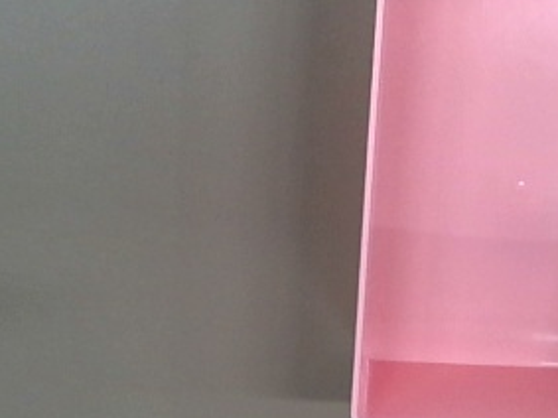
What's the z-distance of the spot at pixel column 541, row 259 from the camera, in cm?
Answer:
Roughly 57.9 cm.
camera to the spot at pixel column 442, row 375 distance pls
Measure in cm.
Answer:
Looks like 58.6 cm.
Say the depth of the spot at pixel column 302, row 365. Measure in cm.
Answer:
Maybe 61.6 cm.
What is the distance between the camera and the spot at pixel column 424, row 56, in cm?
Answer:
Somewhere near 55.3 cm.
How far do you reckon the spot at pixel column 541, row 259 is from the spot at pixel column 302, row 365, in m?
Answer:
Looks like 0.209 m.
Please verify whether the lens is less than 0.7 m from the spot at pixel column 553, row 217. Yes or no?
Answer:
yes
